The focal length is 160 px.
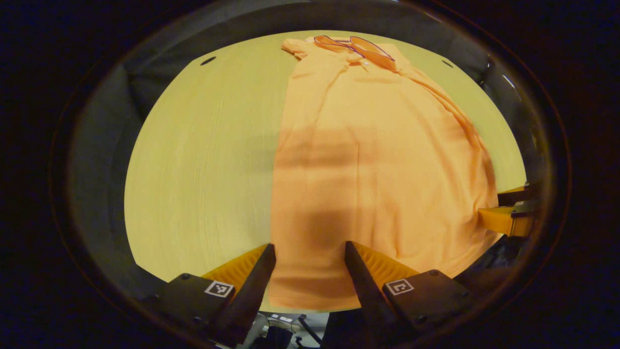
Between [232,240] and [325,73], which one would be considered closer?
[232,240]

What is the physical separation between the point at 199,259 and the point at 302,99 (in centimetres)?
28.0

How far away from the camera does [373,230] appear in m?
0.147

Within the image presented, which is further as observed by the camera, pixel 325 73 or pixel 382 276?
pixel 325 73

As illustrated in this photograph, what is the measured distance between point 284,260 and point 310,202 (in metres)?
0.075

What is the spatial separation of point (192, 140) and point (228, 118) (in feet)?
0.236

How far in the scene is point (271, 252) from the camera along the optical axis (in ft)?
0.437

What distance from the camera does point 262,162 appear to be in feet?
0.567

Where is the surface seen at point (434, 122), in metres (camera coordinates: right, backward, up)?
(0.181, -0.168, 0.088)

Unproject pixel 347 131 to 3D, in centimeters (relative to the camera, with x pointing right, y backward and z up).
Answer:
(4.4, -17.6, 5.7)

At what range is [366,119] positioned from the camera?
0.179 metres

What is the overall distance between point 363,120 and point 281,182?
129 millimetres

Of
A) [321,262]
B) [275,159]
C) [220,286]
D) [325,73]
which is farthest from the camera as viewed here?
[325,73]

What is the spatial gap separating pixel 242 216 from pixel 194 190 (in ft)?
0.277

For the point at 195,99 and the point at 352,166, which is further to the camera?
the point at 195,99

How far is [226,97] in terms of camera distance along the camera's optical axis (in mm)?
218

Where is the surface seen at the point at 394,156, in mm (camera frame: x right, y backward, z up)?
(96, -164, 24)

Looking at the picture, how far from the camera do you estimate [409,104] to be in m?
0.181

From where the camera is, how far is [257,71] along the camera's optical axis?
23.4 centimetres

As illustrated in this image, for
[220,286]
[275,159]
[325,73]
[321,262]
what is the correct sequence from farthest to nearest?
[325,73] → [275,159] → [321,262] → [220,286]

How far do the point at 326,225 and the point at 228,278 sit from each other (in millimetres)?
107

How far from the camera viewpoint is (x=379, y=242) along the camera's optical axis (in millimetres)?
143

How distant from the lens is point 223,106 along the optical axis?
0.211 meters
